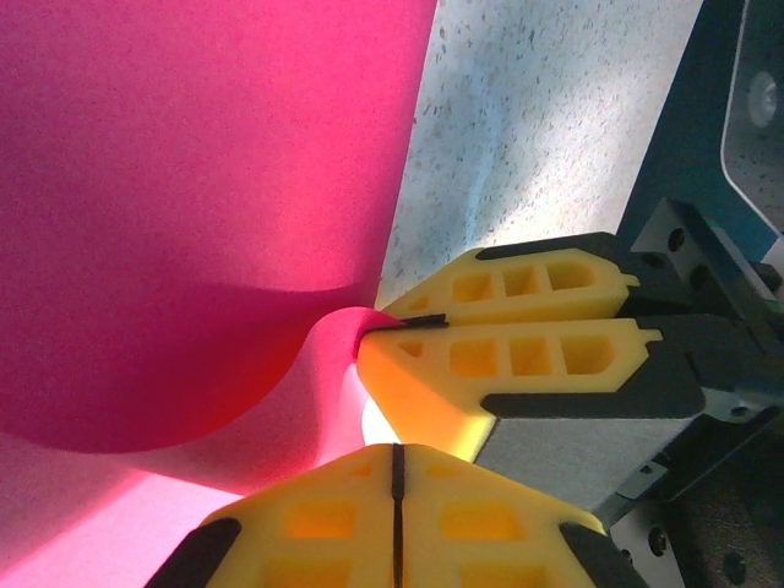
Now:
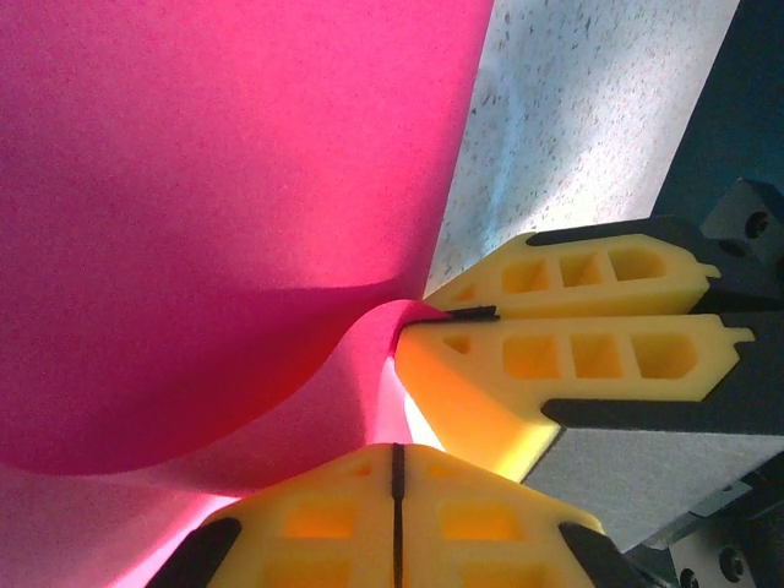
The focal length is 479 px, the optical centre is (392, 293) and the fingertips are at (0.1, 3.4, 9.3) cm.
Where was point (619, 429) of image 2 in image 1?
[545, 418]
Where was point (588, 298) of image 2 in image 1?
[526, 306]
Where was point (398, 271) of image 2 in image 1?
[353, 278]
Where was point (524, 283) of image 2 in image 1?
[472, 293]
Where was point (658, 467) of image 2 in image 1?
[582, 451]
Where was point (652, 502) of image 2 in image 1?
[582, 485]
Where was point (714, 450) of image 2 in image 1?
[625, 433]
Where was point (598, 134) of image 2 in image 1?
[554, 139]
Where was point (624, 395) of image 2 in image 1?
[552, 389]
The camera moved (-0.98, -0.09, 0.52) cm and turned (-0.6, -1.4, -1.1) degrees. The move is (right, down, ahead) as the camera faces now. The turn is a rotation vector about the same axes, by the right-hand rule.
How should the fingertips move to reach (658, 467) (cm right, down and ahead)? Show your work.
Same point in image 1: (582, 451)
Lens distortion: small
Without the rotation = (582, 451) rotated by (0.6, 1.4, 1.1) degrees = (592, 451)
Shift in x = 592 - 658 = -66 px
Pixels from centre = 592 - 392 = 200 px
Depth = (focal length * move right - pixels from centre * move ahead) / shift = (479 * (-0.98) - 200 * 0.52) / (-66) = (-469.42 - 104) / (-66) = -573.42 / (-66) = 8.7 cm
Right of the camera = (x - centre x) * depth / focal length = (658 - 392) * 8.7 / 479 = 4.8 cm
Down from the camera = (y - centre y) * depth / focal length = (467 - 293) * 8.7 / 479 = 3.2 cm
From the fingertips = (right, down, depth) - fingertips = (4.8, 3.2, 8.7) - (0.1, 3.4, 9.3) = (4.7, -0.2, -0.6) cm
Between the fingers? maybe
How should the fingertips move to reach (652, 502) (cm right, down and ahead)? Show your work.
Same point in image 1: (582, 485)
Lens distortion: small
Without the rotation = (582, 485) rotated by (0.6, 1.4, 1.1) degrees = (591, 485)
Shift in x = 591 - 652 = -61 px
Pixels from centre = 591 - 392 = 199 px
Depth = (focal length * move right - pixels from centre * move ahead) / shift = (479 * (-0.98) - 199 * 0.52) / (-61) = (-469.42 - 103.48) / (-61) = -572.9 / (-61) = 9.4 cm
Right of the camera ~ 5.2 cm
Down from the camera ~ 4.2 cm
From the fingertips = (right, down, depth) - fingertips = (5.2, 4.2, 9.4) - (0.1, 3.4, 9.3) = (5.1, 0.8, 0.1) cm
Between the fingers? no
